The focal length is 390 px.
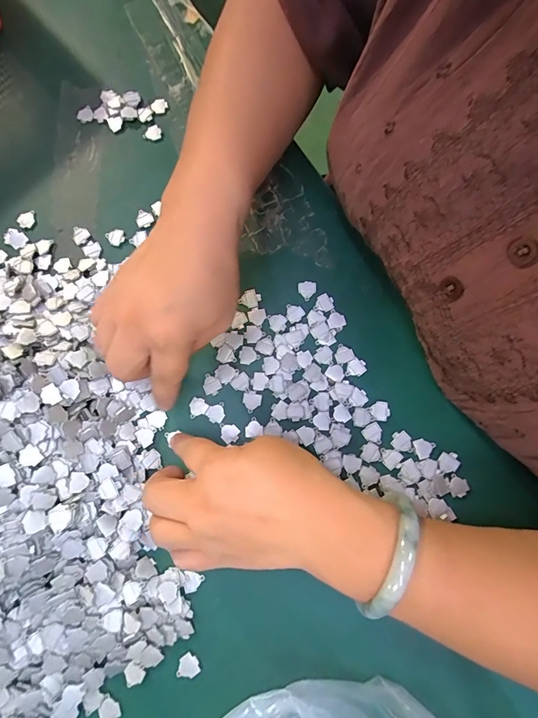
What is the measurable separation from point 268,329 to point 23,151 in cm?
27.4

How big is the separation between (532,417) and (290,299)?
0.180m

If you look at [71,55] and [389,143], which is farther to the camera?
[71,55]

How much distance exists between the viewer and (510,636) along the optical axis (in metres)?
0.195

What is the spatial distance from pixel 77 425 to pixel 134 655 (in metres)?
0.160

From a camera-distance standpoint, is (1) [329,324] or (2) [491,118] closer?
(2) [491,118]

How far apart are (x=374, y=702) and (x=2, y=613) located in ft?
0.781

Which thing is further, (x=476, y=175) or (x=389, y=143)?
(x=389, y=143)

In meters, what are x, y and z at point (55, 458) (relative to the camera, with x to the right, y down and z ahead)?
(-0.146, 0.068, 0.266)

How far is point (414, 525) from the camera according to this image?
20.3 cm

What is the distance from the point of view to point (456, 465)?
0.917 feet

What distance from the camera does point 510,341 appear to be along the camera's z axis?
0.195 m

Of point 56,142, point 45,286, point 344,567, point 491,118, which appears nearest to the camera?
point 491,118

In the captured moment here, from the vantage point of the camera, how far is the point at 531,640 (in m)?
0.192

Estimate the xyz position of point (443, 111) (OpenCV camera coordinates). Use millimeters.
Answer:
(84, -119, 186)

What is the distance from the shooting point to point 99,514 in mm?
270

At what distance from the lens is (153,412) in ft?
0.972

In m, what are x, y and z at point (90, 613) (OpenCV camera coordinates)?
(-0.117, 0.167, 0.256)

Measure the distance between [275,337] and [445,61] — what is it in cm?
19.0

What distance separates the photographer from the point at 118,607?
26.0 cm

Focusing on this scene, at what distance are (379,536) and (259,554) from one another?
0.218ft

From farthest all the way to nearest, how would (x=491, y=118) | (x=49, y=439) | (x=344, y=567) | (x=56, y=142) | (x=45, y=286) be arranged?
(x=56, y=142)
(x=45, y=286)
(x=49, y=439)
(x=344, y=567)
(x=491, y=118)

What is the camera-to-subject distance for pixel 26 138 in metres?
0.347
